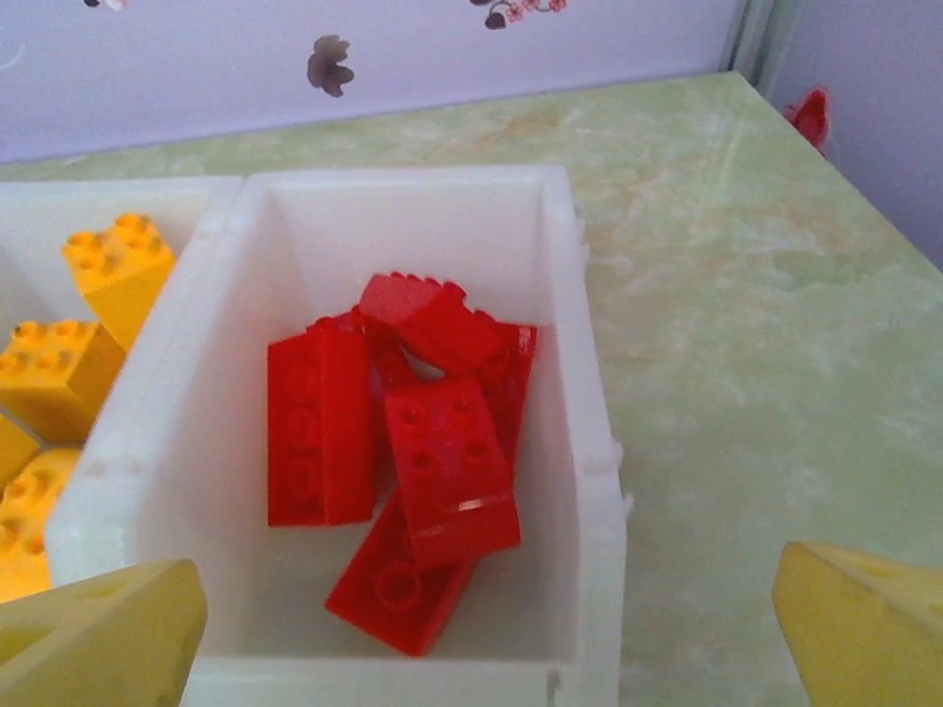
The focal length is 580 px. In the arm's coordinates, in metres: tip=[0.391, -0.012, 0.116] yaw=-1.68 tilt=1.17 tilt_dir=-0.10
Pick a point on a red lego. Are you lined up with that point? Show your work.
Red lego: pixel (401, 603)
Spot straight below the gripper: (497, 670)
Error right in the picture ≈ -0.028 m
Error up in the picture ≈ 0.023 m
Picture right, in the arm's axes = (cos(yaw), sin(yaw)) = (cos(-1.68), sin(-1.68)) = (-0.109, -0.994)
Picture up, in the arm's axes = (-sin(yaw), cos(yaw)) = (0.994, -0.109)
Move = error right × picture right + error up × picture up = -0.028 × (-0.109, -0.994) + 0.023 × (0.994, -0.109) = (0.026, 0.025) m
Target = tip + move = (0.391, -0.012) + (0.026, 0.025) = (0.417, 0.013) m
Distance to move = √(0.026² + 0.025²) = 0.036 m
Lined up (within 0.02 m)? 0.036 ≥ 0.02, so no
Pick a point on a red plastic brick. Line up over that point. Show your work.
Red plastic brick: pixel (318, 398)
Spot straight below the gripper: (497, 670)
Error right in the picture ≈ -0.055 m
Error up in the picture ≈ 0.080 m
Picture right, in the arm's axes = (cos(yaw), sin(yaw)) = (cos(-1.68), sin(-1.68)) = (-0.109, -0.994)
Picture up, in the arm's axes = (-sin(yaw), cos(yaw)) = (0.994, -0.109)
Move = error right × picture right + error up × picture up = -0.055 × (-0.109, -0.994) + 0.080 × (0.994, -0.109) = (0.086, 0.046) m
Target = tip + move = (0.391, -0.012) + (0.086, 0.046) = (0.477, 0.034) m
Distance to move = √(0.086² + 0.046²) = 0.098 m
Lined up already (within 0.02 m)? 0.098 ≥ 0.02, so no
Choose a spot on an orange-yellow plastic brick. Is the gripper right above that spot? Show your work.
Orange-yellow plastic brick: pixel (61, 367)
Spot straight below the gripper: (497, 670)
Error right in the picture ≈ -0.155 m
Error up in the picture ≈ 0.101 m
Picture right, in the arm's axes = (cos(yaw), sin(yaw)) = (cos(-1.68), sin(-1.68)) = (-0.109, -0.994)
Picture up, in the arm's axes = (-sin(yaw), cos(yaw)) = (0.994, -0.109)
Move = error right × picture right + error up × picture up = -0.155 × (-0.109, -0.994) + 0.101 × (0.994, -0.109) = (0.117, 0.143) m
Target = tip + move = (0.391, -0.012) + (0.117, 0.143) = (0.508, 0.131) m
Distance to move = √(0.117² + 0.143²) = 0.185 m
Lined up (within 0.02 m)? 0.185 ≥ 0.02, so no
